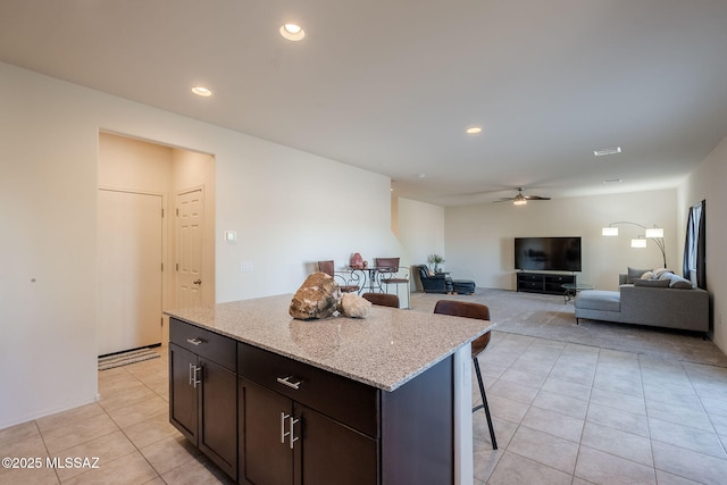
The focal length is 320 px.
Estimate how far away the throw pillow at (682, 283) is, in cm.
487.5
